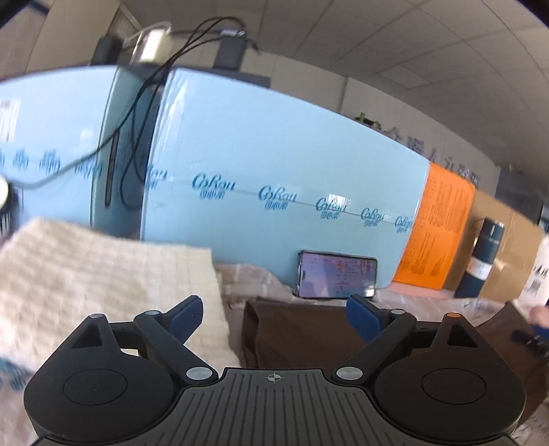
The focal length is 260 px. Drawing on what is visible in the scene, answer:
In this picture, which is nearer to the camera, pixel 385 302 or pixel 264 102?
pixel 264 102

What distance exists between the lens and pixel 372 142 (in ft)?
1.218

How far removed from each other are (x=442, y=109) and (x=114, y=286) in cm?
485.8

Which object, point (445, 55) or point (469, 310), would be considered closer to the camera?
point (469, 310)

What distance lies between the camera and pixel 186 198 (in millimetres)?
310

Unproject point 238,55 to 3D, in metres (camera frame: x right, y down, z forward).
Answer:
(-0.059, -0.282, 0.324)

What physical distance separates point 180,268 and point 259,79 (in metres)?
0.282

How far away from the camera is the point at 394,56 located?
7.834 ft

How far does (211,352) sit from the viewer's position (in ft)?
0.608

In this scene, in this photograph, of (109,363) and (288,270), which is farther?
(288,270)

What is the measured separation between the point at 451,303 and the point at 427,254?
0.138 metres

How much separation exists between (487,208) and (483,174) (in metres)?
5.786

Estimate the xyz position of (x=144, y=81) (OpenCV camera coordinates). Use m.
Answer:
(-0.197, -0.232, 0.295)

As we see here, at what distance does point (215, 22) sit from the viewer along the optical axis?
302 mm

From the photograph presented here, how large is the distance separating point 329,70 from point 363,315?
14.796ft

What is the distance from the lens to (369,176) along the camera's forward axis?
1.281 ft

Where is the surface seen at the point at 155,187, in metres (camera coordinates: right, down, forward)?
(-0.151, -0.061, 0.292)

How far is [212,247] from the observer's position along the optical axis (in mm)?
342

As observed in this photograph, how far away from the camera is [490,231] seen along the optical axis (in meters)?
0.460

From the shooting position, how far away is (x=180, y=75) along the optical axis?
25.3 centimetres

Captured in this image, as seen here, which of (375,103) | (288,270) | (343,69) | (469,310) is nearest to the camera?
(288,270)

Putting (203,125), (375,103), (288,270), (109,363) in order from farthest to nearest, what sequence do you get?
(375,103) → (288,270) → (203,125) → (109,363)

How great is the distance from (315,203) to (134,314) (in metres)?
0.282
